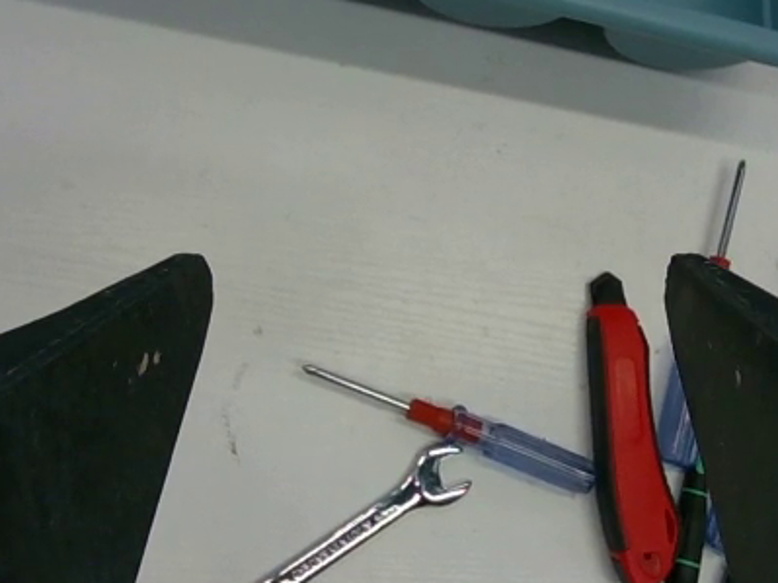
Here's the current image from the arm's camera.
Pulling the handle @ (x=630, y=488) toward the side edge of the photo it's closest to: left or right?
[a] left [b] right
[b] right
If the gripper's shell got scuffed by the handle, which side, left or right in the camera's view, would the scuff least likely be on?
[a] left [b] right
[a] left
